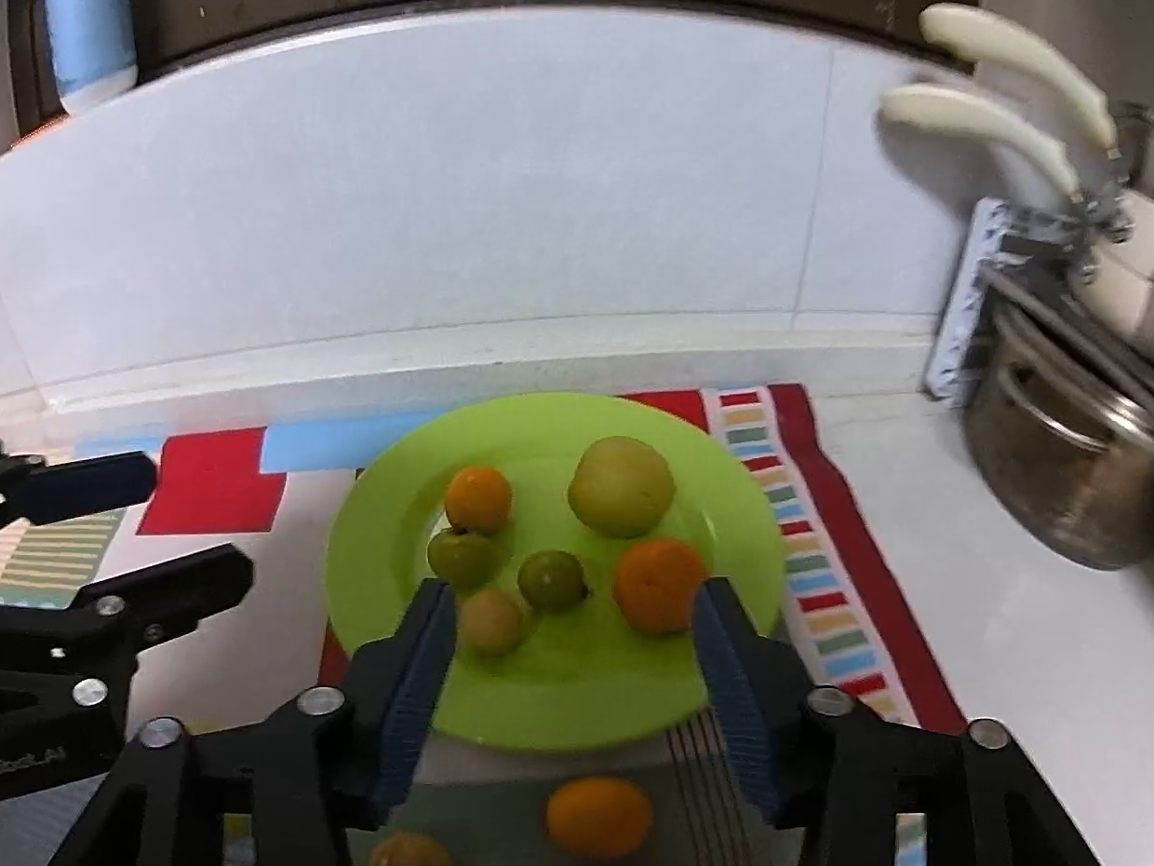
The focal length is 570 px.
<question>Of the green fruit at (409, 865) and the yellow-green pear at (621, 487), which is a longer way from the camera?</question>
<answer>It's the yellow-green pear.</answer>
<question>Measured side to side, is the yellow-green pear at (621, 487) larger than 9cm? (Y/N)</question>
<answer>N</answer>
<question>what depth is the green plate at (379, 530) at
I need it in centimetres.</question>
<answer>Roughly 27.3cm from the viewpoint.</answer>
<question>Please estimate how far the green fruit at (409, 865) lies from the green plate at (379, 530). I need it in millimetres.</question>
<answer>About 166mm, straight-line.</answer>
